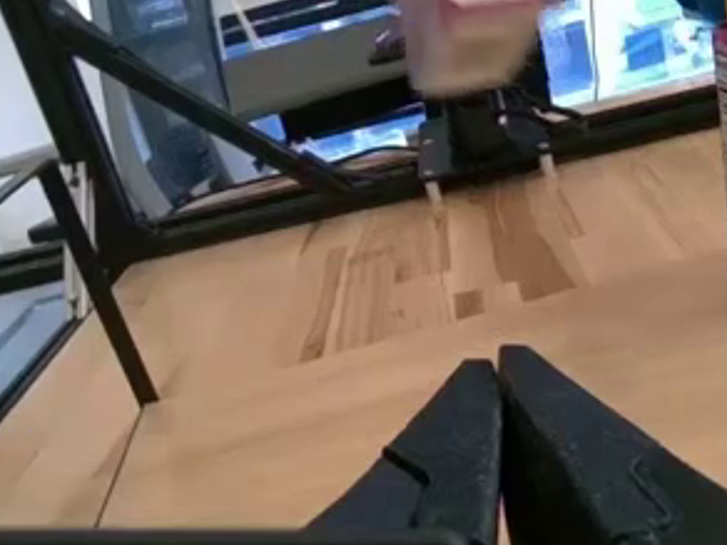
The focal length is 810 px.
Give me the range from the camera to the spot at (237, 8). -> 3219 mm
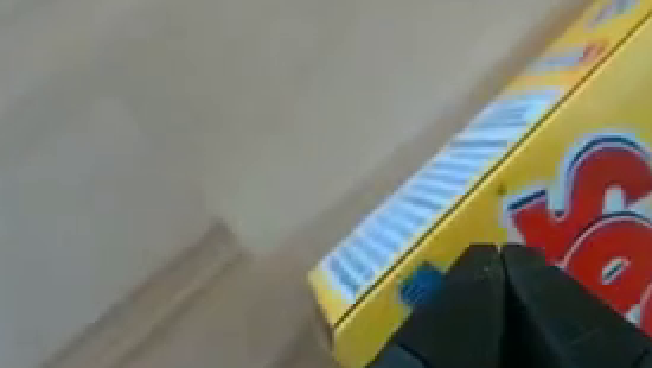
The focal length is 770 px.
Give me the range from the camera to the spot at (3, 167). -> 156 mm
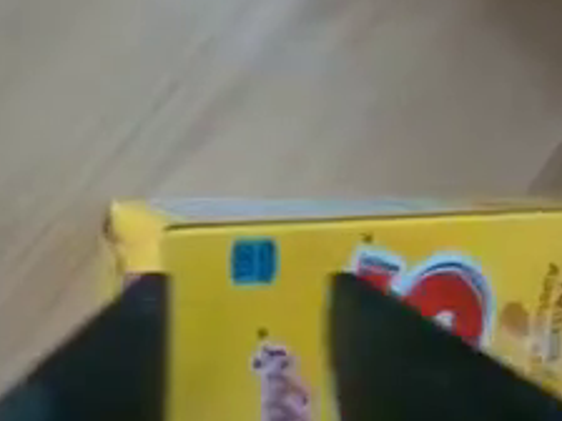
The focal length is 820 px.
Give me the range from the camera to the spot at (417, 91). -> 188 mm
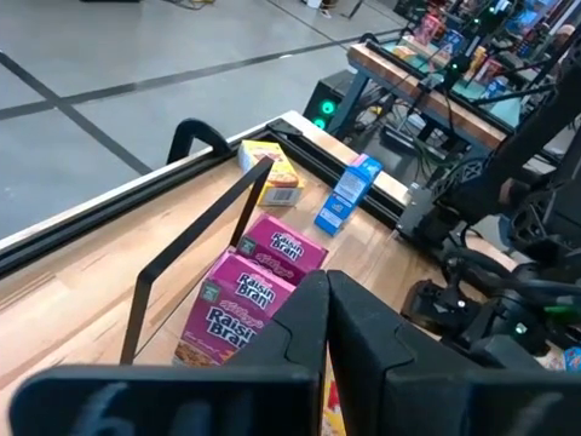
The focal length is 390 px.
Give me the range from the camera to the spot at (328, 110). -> 2304 mm
